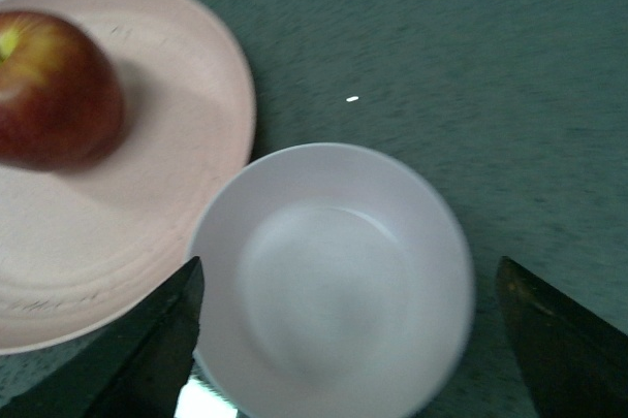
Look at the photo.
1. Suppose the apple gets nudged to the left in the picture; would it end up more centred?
no
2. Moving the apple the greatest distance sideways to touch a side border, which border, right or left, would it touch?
right
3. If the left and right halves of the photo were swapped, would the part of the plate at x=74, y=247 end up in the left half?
no
